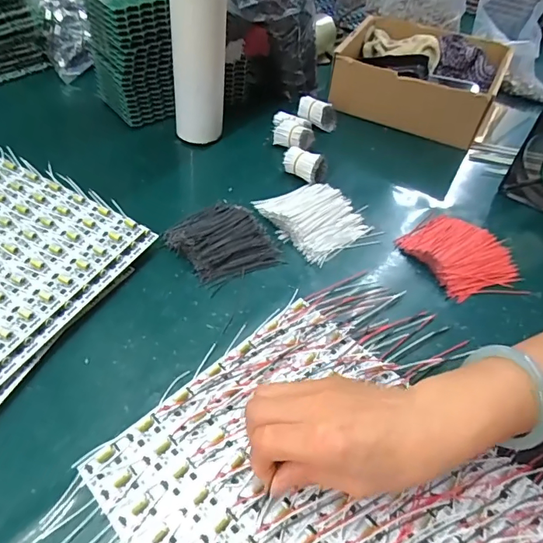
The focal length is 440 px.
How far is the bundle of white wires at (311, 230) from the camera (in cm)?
50.3
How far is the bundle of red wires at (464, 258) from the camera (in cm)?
47.3
